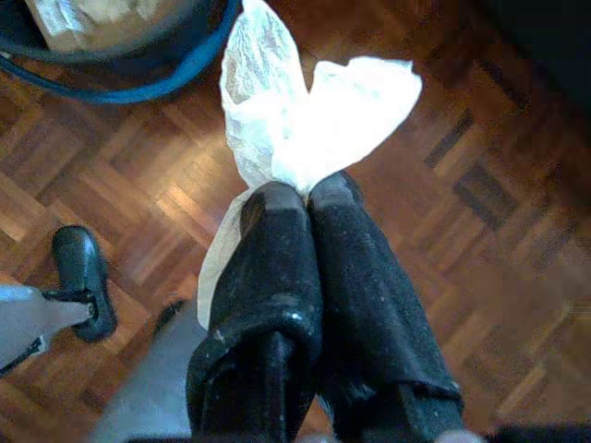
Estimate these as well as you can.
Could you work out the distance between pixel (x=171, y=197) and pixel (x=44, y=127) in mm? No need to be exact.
A string stretched from pixel (x=171, y=197) to pixel (x=44, y=127) would measure 222 millimeters.
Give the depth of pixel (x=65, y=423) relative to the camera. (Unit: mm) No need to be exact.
Looking through the camera, pixel (x=65, y=423) is about 649 millimeters away.
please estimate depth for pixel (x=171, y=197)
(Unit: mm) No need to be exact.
The camera is separated from pixel (x=171, y=197) by 628 millimeters.
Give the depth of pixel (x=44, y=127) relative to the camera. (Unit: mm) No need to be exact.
The camera sees pixel (x=44, y=127) at a depth of 586 millimeters.
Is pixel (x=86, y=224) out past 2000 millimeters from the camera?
No.
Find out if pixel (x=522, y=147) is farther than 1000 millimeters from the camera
No.
